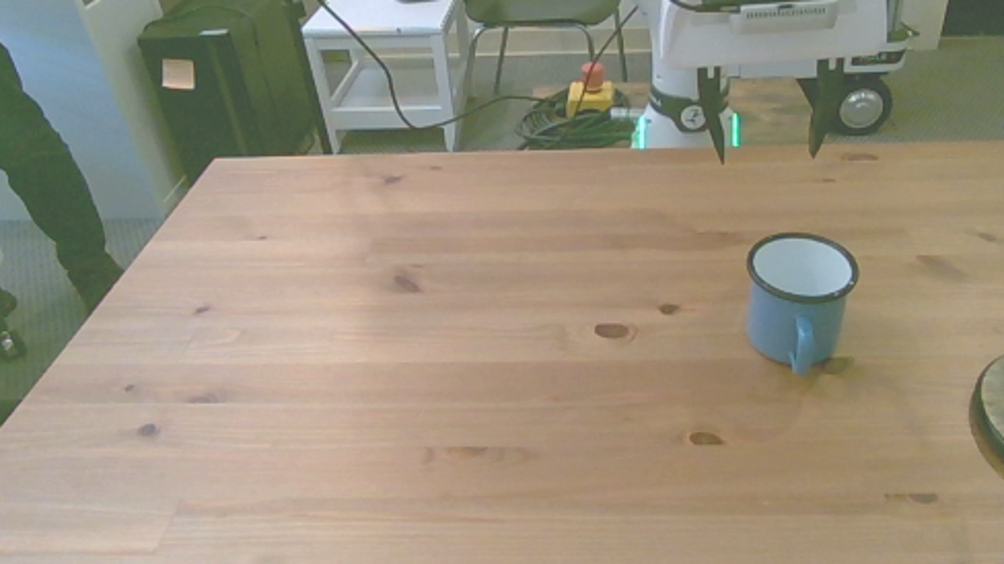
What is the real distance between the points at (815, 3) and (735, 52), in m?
0.08
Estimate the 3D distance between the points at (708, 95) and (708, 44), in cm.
5.1
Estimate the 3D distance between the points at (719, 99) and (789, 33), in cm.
8.4
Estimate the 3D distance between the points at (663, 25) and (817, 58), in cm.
14.3
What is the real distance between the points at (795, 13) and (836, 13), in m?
0.04
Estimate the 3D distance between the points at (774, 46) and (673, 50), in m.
0.09
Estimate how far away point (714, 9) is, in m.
0.70
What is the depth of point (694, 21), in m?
0.70
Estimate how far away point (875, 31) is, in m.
0.70
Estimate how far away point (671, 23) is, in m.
0.70
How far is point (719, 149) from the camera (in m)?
0.76
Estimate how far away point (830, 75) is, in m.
0.72
